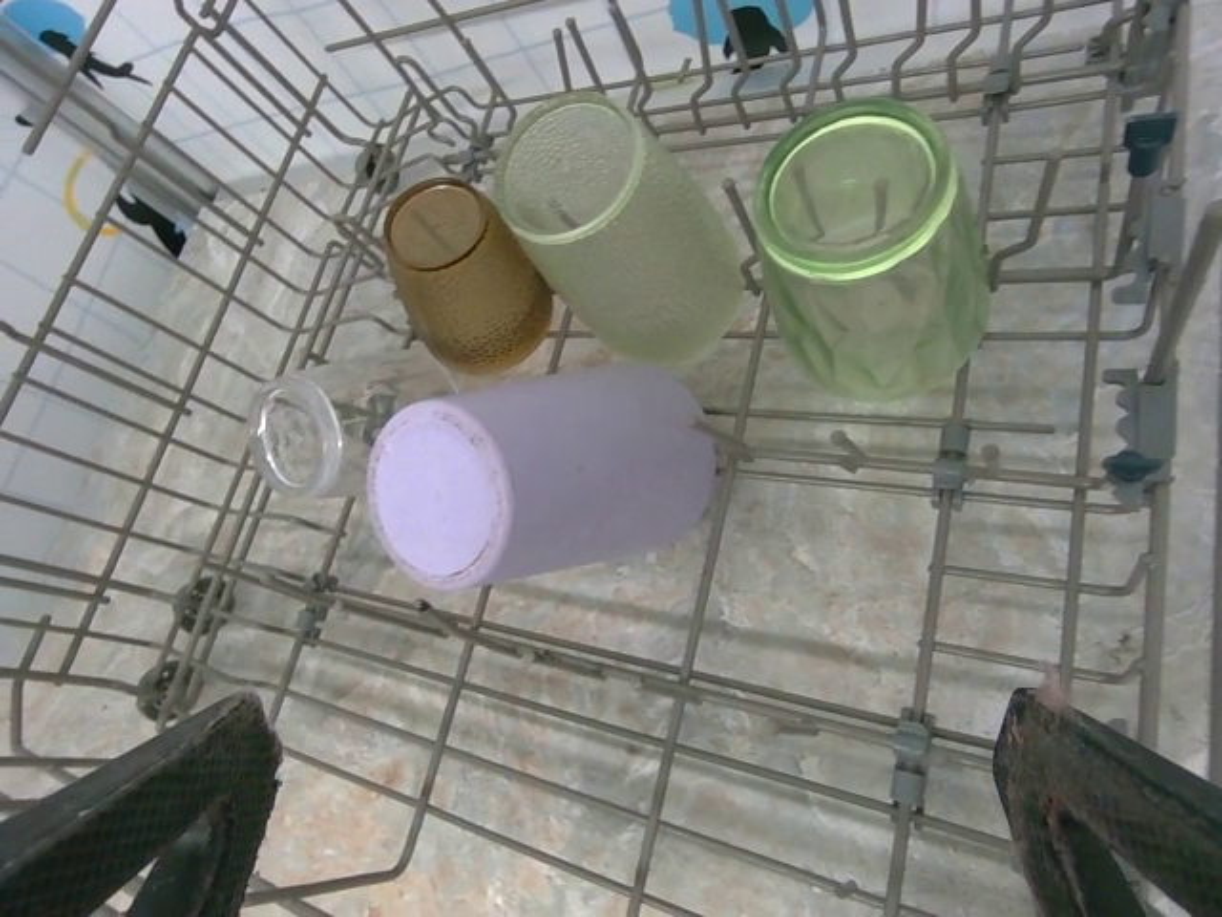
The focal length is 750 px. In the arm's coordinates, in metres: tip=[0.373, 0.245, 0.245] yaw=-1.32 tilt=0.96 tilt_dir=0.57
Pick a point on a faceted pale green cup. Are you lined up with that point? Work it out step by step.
Faceted pale green cup: at (871, 249)
Where the gripper would land if it went straight down: (884, 783)
Gap right in the image ≈ 0.035 m
Gap up in the image ≈ 0.147 m
Image right, in the arm's axes = (cos(yaw), sin(yaw)) = (cos(-1.32), sin(-1.32)) = (0.248, -0.969)
Image up, in the arm's axes = (-sin(yaw), cos(yaw)) = (0.969, 0.248)
Move = gap right × image right + gap up × image up = 0.035 × (0.248, -0.969) + 0.147 × (0.969, 0.248) = (0.151, 0.003) m
Goal = tip + move = (0.373, 0.245) + (0.151, 0.003) = (0.524, 0.248) m
Distance to move = √(0.151² + 0.003²) = 0.151 m
Lined up (within 0.02 m)? 0.151 ≥ 0.02, so no
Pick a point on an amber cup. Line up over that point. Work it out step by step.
Amber cup: at (478, 300)
Where the gripper would land if it went straight down: (884, 783)
Gap right in the image ≈ -0.137 m
Gap up in the image ≈ 0.202 m
Image right, in the arm's axes = (cos(yaw), sin(yaw)) = (cos(-1.32), sin(-1.32)) = (0.248, -0.969)
Image up, in the arm's axes = (-sin(yaw), cos(yaw)) = (0.969, 0.248)
Move = gap right × image right + gap up × image up = -0.137 × (0.248, -0.969) + 0.202 × (0.969, 0.248) = (0.162, 0.183) m
Goal = tip + move = (0.373, 0.245) + (0.162, 0.183) = (0.535, 0.428) m
Distance to move = √(0.162² + 0.183²) = 0.244 m
Lined up already (within 0.02 m)? 0.244 ≥ 0.02, so no
